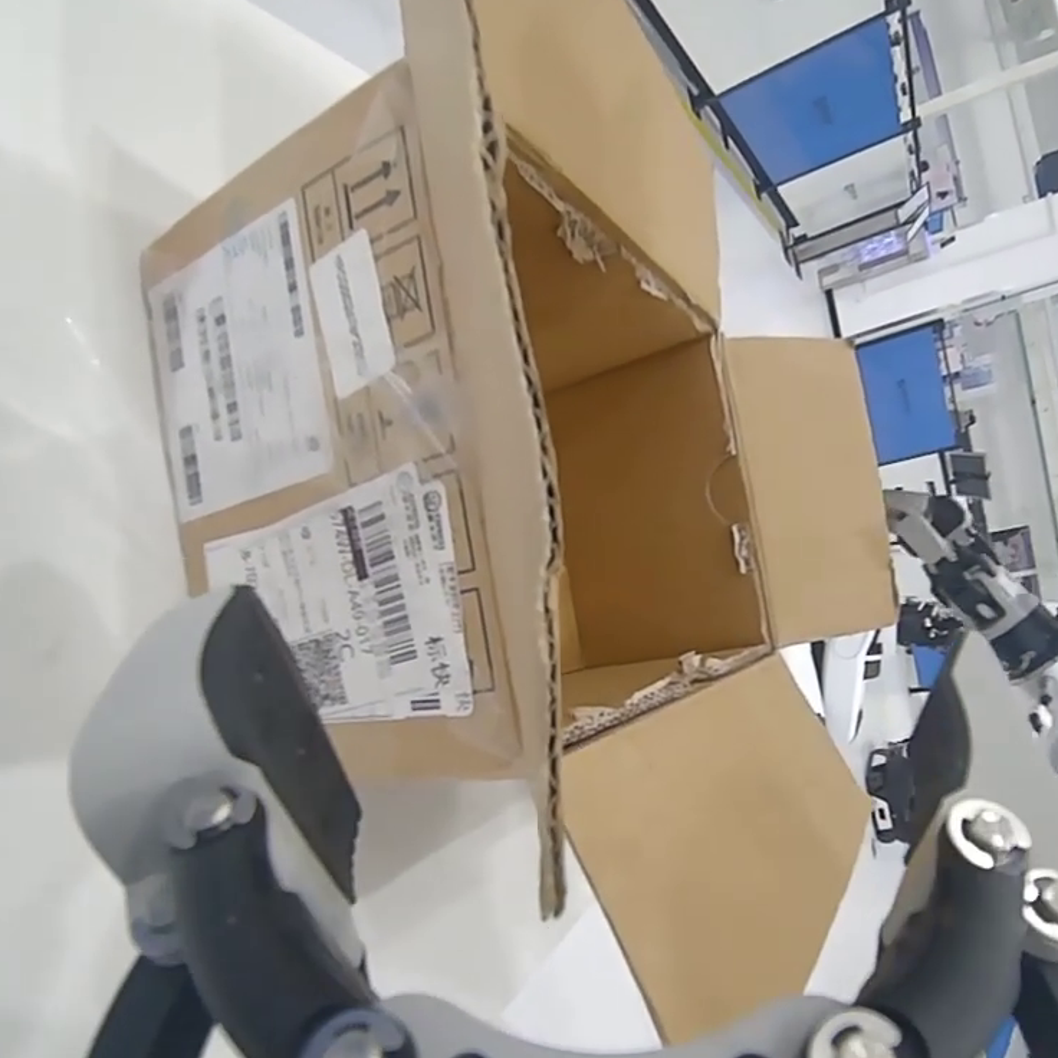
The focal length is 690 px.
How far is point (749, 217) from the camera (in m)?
4.632
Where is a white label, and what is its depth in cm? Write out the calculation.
Position in the image: (240, 365)
Endpoints: (218, 247), (257, 494)
Apparent size = √((257 − 218)² + (494 − 247)²) = 250 px
Physical size ≈ 9.7 cm
Distance from the camera = focal length × physical size ÷ apparent size = 690 × 9.7 ÷ 250 = 26.8 cm
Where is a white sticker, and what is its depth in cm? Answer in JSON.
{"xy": [348, 296], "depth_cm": 22.4}
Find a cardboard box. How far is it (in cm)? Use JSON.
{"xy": [611, 502], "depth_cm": 48.0}
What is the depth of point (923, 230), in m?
6.093
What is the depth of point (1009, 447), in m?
7.623
